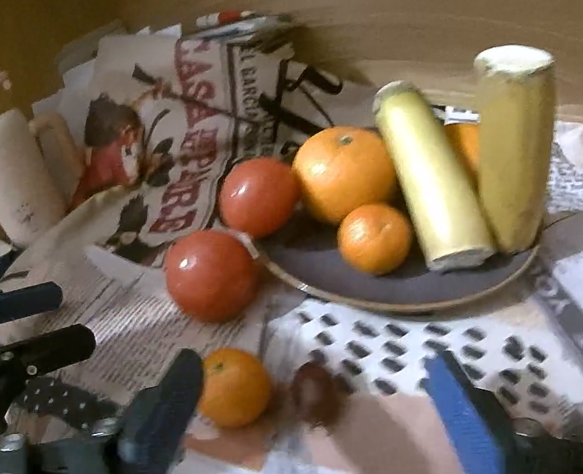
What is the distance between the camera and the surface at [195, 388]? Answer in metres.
Maybe 0.095 m.
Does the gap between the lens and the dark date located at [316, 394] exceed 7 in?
no
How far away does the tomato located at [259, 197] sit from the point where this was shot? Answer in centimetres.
Close to 18.9 cm.
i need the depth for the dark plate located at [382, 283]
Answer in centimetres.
Somewhere near 17.7 cm.
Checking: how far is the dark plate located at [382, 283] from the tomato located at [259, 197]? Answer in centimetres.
Straight line: 7.9 cm.
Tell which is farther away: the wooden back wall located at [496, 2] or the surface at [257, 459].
The wooden back wall located at [496, 2] is further away.
